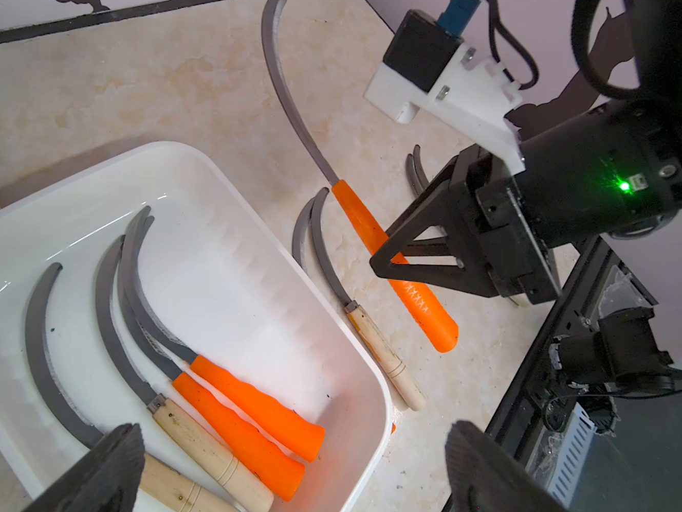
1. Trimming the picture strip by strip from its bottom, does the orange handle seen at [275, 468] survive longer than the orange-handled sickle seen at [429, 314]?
No
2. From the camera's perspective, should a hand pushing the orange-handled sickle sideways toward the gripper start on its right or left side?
Right
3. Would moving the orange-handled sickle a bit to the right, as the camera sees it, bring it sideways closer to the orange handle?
No
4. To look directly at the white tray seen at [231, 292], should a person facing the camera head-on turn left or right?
Right
